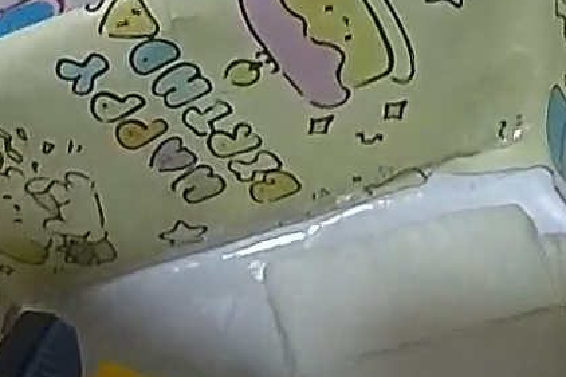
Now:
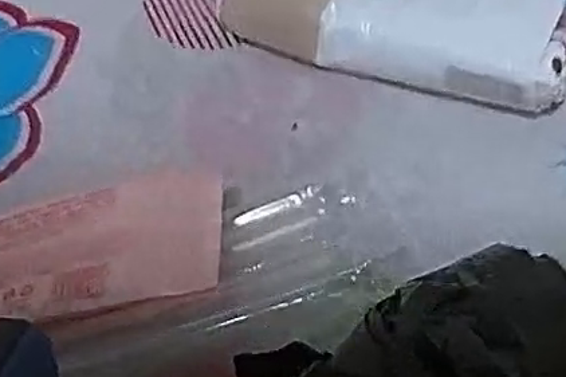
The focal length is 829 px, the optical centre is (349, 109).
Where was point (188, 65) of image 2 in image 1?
out of view
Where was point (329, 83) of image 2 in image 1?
out of view
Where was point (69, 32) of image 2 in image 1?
out of view
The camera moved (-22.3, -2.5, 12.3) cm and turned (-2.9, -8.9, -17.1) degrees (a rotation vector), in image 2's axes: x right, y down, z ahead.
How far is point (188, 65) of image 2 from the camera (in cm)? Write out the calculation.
In image 1: out of view, so can't triangulate
Depth ≈ 23.0 cm
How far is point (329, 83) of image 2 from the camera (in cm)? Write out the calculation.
In image 1: out of view, so can't triangulate
Depth ≈ 21.9 cm
